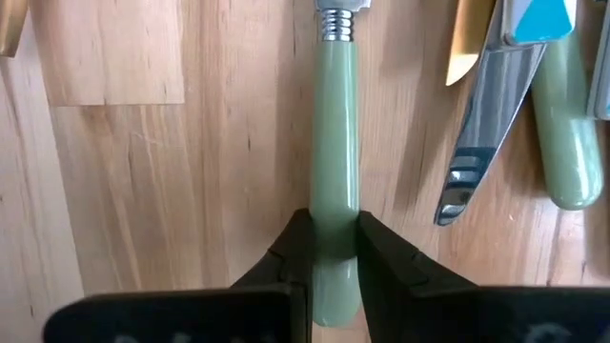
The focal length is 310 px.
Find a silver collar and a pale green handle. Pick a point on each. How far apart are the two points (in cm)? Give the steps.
Silver collar: at (335, 24), depth ≈ 8.4 cm
Pale green handle: at (335, 134), depth ≈ 9.2 cm
Offset across the image ≈ 3.0 cm
Depth offset = 9.2 − 8.4 = 0.8 cm
Total distance = √(offset across the image² + depth offset²) = √(3.0² + 0.8²) = 3.1 cm
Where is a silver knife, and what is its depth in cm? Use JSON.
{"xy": [477, 125], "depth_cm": 8.9}
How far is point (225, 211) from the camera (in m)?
0.10
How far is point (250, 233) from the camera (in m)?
0.10
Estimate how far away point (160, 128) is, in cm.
9.1
